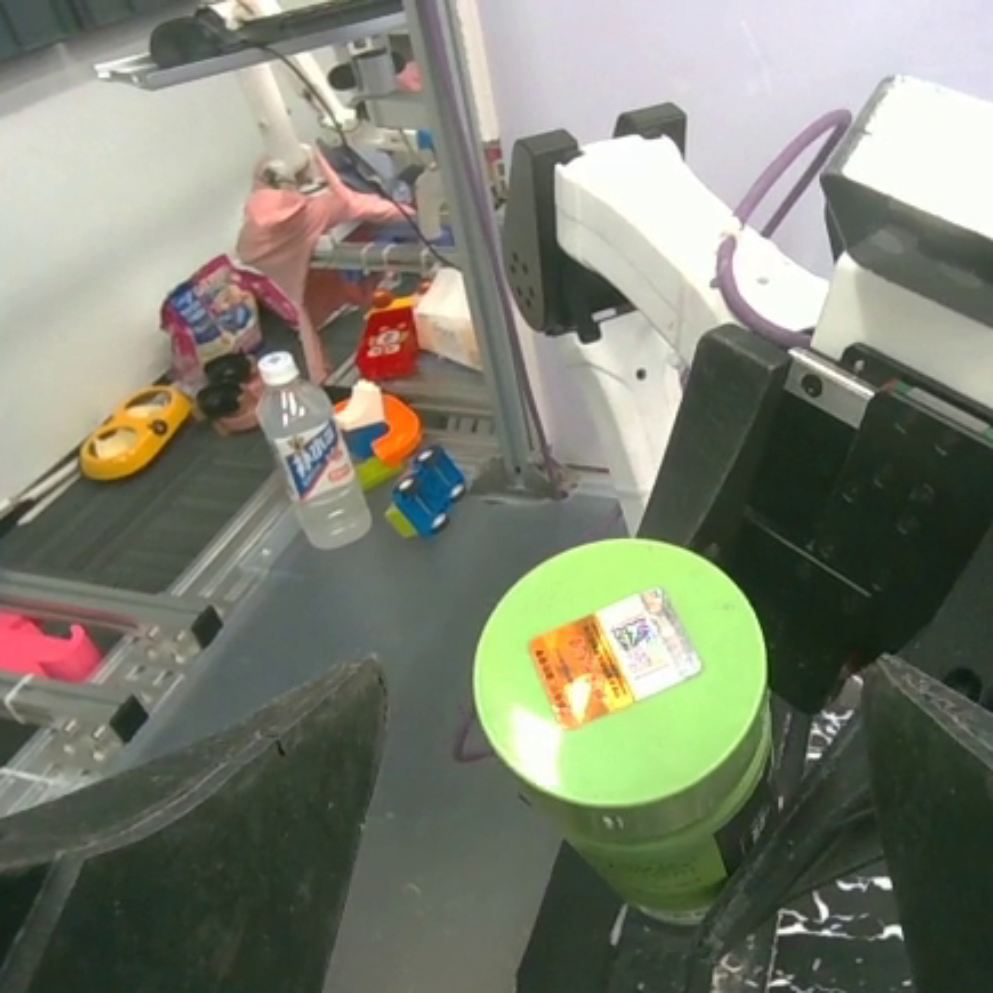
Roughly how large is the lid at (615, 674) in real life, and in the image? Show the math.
Real size ~ 4.7 cm
Edges: (475, 674), (765, 674)
Apparent size = 765 - 475 = 290 px
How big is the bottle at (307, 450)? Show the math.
Real size ~ 19.6 cm
Edges: (273, 354), (341, 543)
Apparent size = sqrt((341 - 273)**2 + (543 - 354)**2) = 201 px
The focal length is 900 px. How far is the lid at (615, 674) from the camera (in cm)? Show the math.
Distance from the camera = focal length * real size / apparent size = 900 * 4.7 / 290 = 14.6 cm
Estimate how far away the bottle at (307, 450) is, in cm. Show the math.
Distance from the camera = focal length * real size / apparent size = 900 * 19.6 / 201 = 87.8 cm
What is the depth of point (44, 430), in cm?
236.5
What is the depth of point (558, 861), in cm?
62.0
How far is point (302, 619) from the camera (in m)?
0.827
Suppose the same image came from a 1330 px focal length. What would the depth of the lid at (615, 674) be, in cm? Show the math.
Distance from the camera = focal length * real size / apparent size = 1330 * 4.7 / 290 = 21.6 cm
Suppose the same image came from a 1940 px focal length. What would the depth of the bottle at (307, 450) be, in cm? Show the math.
Distance from the camera = focal length * real size / apparent size = 1940 * 19.6 / 201 = 189.2 cm
